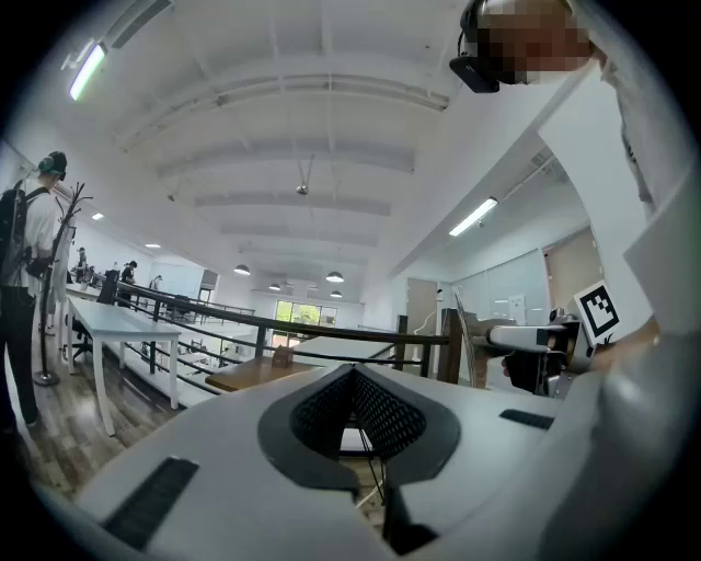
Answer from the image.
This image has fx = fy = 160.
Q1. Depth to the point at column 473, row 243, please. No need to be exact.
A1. 347 cm.

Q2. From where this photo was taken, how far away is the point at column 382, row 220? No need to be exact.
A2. 438 cm.

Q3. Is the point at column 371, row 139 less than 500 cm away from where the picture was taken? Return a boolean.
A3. True

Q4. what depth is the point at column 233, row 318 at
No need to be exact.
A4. 125 cm.

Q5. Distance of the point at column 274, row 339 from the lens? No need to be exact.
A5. 805 cm.

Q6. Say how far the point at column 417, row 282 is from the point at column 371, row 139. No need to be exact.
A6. 352 cm.

